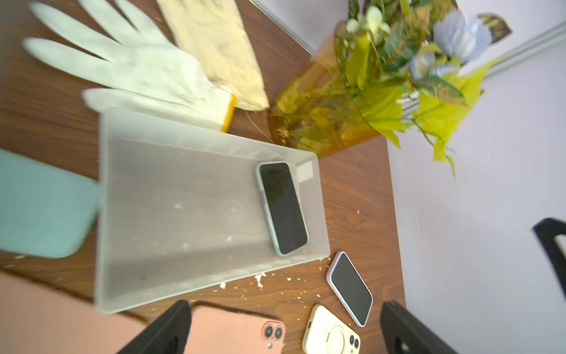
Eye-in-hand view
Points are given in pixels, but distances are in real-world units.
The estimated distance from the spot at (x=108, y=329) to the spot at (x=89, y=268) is 5.9 cm.
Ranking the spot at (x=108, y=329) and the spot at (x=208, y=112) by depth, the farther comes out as the spot at (x=208, y=112).
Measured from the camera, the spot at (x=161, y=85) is 25.6 cm away.
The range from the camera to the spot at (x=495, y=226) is 49.7 cm.
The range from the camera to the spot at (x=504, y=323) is 46.0 cm.
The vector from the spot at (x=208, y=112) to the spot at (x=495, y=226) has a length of 70.4 cm.
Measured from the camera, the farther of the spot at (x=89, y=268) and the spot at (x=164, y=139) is the spot at (x=164, y=139).
